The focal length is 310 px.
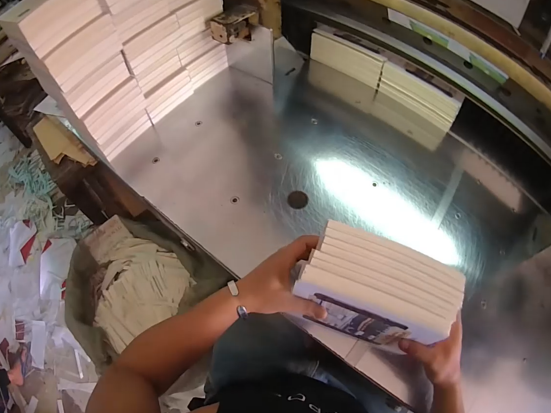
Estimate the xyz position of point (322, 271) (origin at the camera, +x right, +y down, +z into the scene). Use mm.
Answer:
(57, 78, 356)

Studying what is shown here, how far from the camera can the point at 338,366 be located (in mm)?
527

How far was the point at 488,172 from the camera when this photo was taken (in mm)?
695

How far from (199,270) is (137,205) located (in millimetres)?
353

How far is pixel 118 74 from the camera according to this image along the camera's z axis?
0.495 meters

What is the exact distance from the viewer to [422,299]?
0.336m

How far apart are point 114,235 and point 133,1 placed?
2.354 ft

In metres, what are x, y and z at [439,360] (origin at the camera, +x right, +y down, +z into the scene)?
(0.236, 0.209, 0.343)

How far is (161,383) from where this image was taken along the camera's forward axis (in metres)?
0.342

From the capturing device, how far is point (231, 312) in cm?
40.7

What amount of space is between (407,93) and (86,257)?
3.295 feet

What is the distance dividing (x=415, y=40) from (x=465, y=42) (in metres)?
0.126

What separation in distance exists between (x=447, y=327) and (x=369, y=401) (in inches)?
10.66

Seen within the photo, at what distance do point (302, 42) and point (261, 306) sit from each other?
0.706 meters

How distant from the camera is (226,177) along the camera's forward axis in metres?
0.940

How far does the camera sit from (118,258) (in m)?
0.863

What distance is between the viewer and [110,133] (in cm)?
55.5

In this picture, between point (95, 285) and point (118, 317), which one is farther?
point (95, 285)

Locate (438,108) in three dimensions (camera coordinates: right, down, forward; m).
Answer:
(0.392, -0.239, 0.627)
